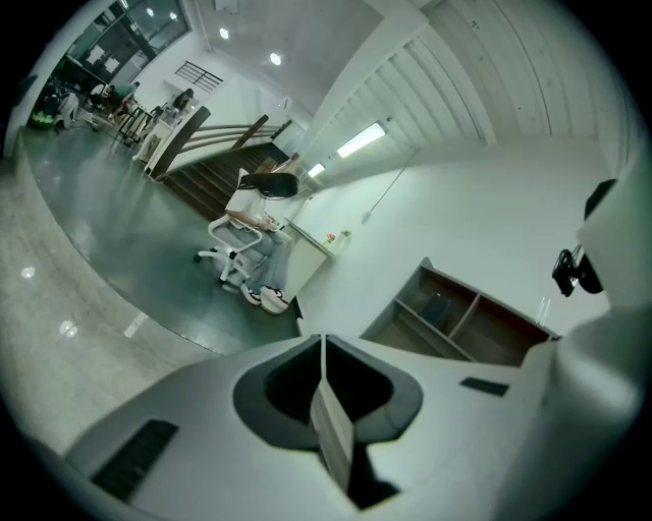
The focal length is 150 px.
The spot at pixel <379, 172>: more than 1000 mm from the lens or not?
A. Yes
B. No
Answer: A.
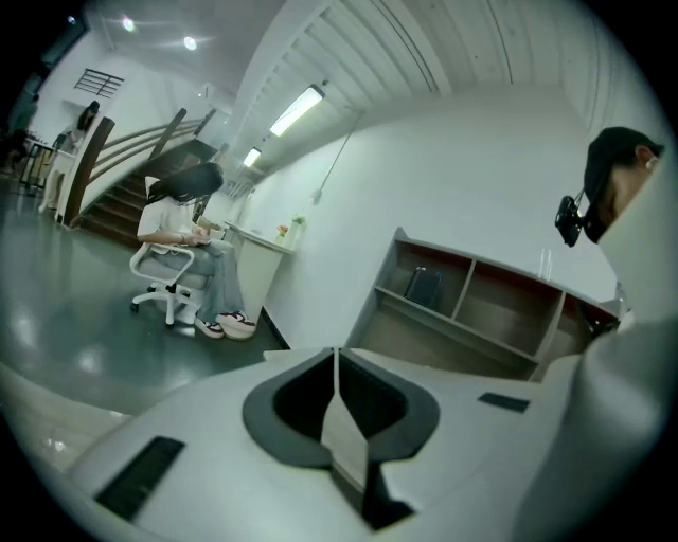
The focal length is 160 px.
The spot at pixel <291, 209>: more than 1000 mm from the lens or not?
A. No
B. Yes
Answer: B.
